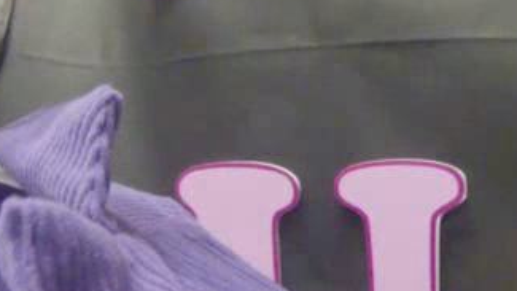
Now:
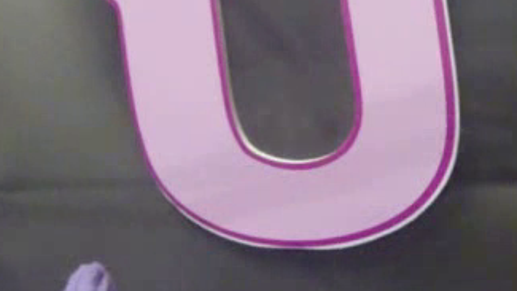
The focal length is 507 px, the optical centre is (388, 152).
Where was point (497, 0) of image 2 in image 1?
[471, 272]
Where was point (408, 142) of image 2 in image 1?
out of view
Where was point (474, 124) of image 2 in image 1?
out of view
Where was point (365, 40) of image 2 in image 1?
[380, 287]
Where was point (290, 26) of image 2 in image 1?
[329, 264]
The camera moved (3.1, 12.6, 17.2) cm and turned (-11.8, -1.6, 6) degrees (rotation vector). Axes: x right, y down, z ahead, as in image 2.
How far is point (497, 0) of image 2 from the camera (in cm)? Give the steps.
Same point in image 1: (471, 272)
Lens distortion: too large to triangulate
Estimated depth ≈ 29.1 cm
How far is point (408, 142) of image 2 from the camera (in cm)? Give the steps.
Same point in image 1: out of view, so can't triangulate
Estimated depth ≈ 31.3 cm
